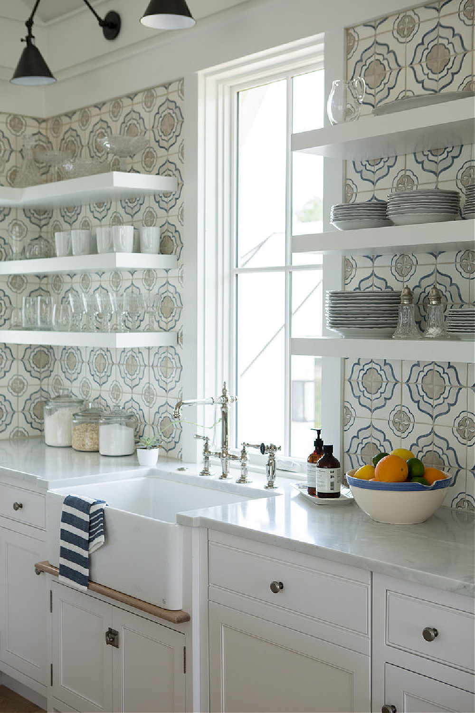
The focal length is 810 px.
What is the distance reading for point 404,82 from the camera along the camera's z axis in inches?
101

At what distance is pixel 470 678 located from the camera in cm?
179

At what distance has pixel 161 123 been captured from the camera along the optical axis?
349 cm

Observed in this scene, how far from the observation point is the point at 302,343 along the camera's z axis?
2.58 metres

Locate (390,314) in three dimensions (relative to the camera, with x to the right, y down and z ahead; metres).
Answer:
(0.46, -0.13, 2.43)

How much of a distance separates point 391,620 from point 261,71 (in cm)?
218

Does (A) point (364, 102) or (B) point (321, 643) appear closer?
(B) point (321, 643)

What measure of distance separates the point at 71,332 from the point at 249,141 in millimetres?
1130

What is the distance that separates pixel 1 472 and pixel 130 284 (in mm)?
1007

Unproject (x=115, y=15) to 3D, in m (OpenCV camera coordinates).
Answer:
(-0.54, -1.50, 3.57)

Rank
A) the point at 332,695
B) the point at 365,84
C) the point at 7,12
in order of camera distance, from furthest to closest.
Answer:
the point at 7,12
the point at 365,84
the point at 332,695

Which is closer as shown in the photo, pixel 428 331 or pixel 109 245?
pixel 428 331

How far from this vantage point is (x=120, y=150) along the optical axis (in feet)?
11.4

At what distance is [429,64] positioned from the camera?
250 cm

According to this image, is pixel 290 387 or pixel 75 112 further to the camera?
pixel 75 112

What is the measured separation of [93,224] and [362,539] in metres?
2.32

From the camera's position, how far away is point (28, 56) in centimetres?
335

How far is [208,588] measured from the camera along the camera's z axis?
238 centimetres

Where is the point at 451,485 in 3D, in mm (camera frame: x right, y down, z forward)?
(647, 390, 2453)

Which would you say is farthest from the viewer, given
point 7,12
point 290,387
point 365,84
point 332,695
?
point 7,12

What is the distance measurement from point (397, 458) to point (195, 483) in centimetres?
102

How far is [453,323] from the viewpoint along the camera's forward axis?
87.9 inches

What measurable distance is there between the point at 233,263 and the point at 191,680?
1.68 meters
